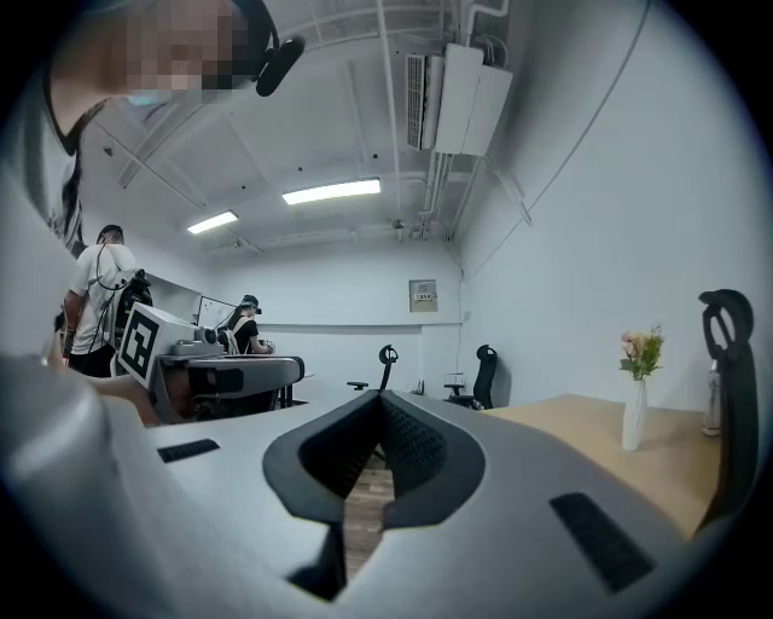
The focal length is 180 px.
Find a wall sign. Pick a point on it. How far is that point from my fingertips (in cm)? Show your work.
Where the fingertips would meet: at (371, 387), depth: about 10.7 cm
Wall sign: at (423, 295), depth: about 313.8 cm
Forward = object depth - fingertip depth = 313.8 - 10.7 = 303.1 cm
Right of the fingertips: about 72.5 cm
Down from the fingertips: about -17.3 cm
Straight-line distance = sqrt(forward^2 + right^2 + down^2) = sqrt(303.1^2 + 72.5^2 + (-17.3)^2) = 312.1 cm
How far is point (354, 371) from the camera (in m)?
3.01
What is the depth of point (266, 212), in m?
2.75
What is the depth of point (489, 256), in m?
2.04
